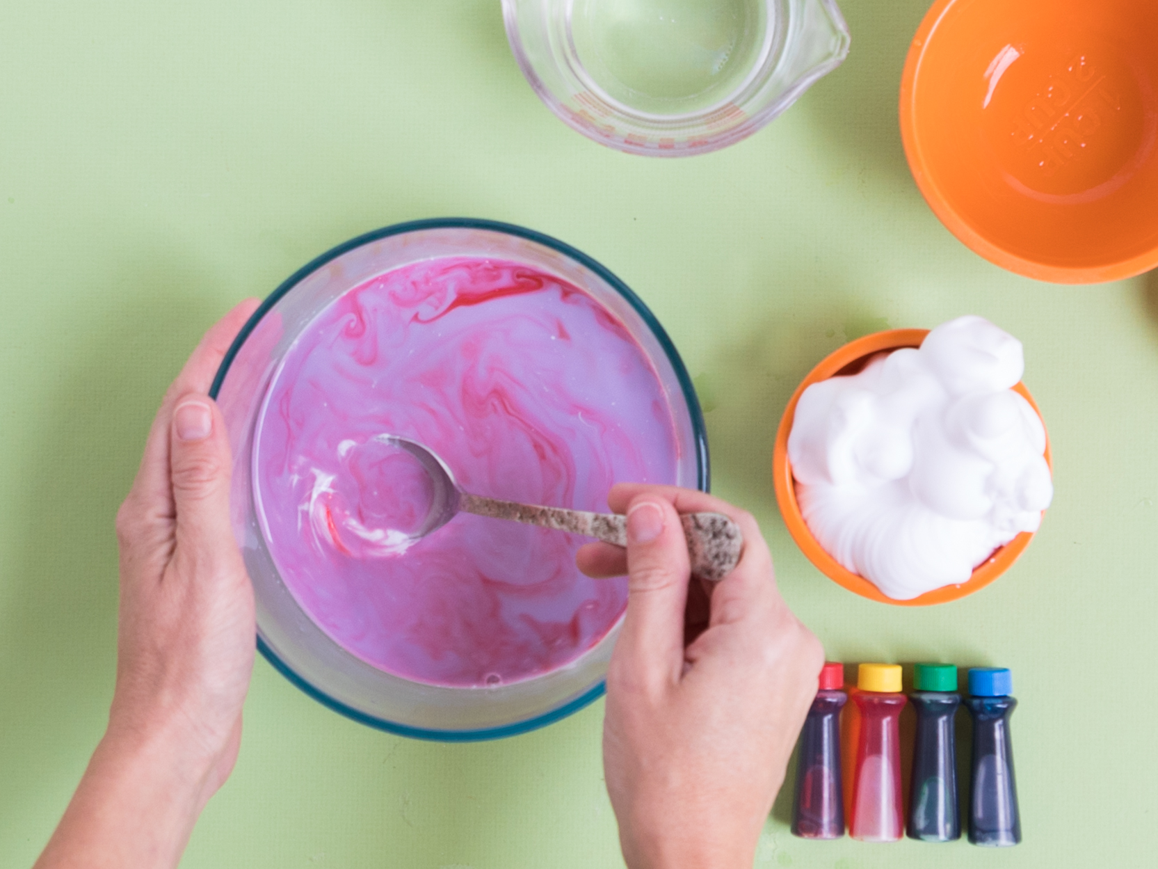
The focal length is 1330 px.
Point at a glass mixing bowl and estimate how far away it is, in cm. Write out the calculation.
Pixel: (270, 590)
Edge pixels: (395, 729), (446, 219)
Apparent size = sqrt((446 - 395)^2 + (729 - 219)^2) = 513 px
Real size: about 20.7 cm
Depth = focal length * real size / apparent size = 1330 * 20.7 / 513 = 53.7 cm
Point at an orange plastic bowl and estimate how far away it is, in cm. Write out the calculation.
Pixel: (791, 508)
Edge pixels: (818, 364), (933, 602)
Apparent size = sqrt((933 - 818)^2 + (602 - 364)^2) = 264 px
Real size: about 10.5 cm
Depth = focal length * real size / apparent size = 1330 * 10.5 / 264 = 52.9 cm
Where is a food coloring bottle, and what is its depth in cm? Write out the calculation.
Pixel: (992, 760)
Edge pixels: (990, 668), (995, 846)
Apparent size = sqrt((995 - 990)^2 + (846 - 668)^2) = 178 px
Real size: about 7.4 cm
Depth = focal length * real size / apparent size = 1330 * 7.4 / 178 = 55.3 cm
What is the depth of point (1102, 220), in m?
0.554
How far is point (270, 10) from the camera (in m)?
0.563
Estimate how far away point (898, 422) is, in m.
0.496
